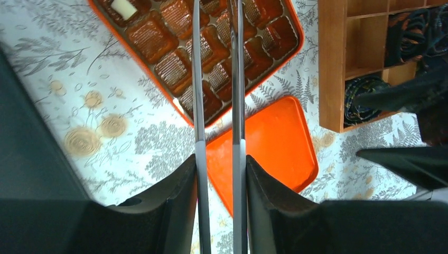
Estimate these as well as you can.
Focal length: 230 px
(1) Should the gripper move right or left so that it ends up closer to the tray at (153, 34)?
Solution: Left.
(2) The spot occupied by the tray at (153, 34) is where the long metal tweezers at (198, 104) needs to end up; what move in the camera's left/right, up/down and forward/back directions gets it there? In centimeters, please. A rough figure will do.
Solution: Left 6 cm; up 9 cm; forward 11 cm.
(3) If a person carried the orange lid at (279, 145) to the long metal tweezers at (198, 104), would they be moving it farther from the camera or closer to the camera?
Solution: Closer.
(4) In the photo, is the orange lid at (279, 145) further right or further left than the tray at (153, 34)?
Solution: Right.
